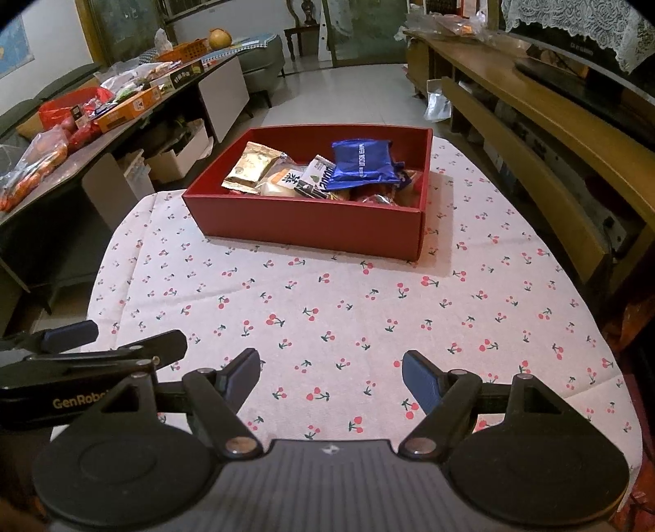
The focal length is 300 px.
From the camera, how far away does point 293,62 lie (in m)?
2.486

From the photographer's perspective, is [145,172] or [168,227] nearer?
[168,227]

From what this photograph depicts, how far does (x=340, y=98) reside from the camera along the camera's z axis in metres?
1.463

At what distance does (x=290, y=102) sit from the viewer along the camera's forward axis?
5.013ft

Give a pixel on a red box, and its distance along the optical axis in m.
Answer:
(303, 219), 0.307 m

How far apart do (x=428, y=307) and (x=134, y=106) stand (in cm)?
76.6

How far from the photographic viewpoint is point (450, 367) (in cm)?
23.6

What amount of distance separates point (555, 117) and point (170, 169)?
36.76 inches

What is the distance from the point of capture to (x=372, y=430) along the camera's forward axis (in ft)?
0.700

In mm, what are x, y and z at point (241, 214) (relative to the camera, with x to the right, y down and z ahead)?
(-99, -79, 328)

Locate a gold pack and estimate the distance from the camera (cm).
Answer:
[252,168], 35.5 cm

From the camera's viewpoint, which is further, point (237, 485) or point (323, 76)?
point (323, 76)

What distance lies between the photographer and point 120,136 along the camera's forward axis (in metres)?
0.490

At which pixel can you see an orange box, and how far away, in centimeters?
(129,109), 52.1 centimeters

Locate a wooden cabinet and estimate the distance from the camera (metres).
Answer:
[553, 123], 0.266 metres

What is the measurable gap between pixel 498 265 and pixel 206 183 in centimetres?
36.9

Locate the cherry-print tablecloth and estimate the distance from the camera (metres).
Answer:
(348,303), 0.290 metres

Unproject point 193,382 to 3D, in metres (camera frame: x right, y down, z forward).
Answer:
(-0.042, 0.030, 0.083)

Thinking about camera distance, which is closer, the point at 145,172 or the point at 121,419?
the point at 121,419

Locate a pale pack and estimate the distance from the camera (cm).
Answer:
(283, 182), 33.1 cm

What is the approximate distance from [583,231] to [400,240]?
227 millimetres

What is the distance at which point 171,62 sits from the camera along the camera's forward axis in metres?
0.853

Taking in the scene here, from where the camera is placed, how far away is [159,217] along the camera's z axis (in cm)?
42.4
